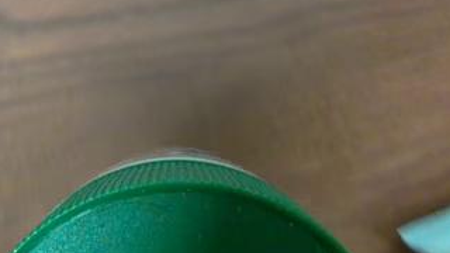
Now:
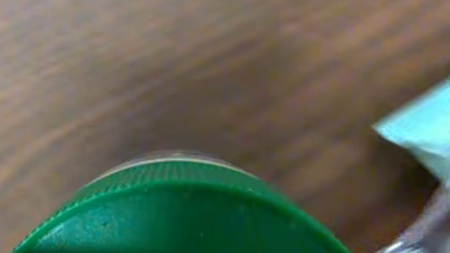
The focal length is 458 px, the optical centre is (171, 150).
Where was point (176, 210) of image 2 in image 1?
moved
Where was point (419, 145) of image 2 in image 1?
[424, 247]
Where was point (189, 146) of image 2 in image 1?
hidden
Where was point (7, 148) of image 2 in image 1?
hidden
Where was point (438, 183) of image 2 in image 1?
out of view
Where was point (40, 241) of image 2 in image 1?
on the gripper
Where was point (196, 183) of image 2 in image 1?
on the gripper
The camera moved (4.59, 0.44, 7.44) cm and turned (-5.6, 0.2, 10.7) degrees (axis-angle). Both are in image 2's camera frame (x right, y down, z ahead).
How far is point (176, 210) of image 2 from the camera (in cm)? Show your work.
Match in image 1: it moved, so can't triangulate
Depth ≈ 6.9 cm
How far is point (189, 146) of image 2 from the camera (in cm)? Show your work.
Match in image 1: hidden, so can't triangulate
Depth ≈ 17.0 cm
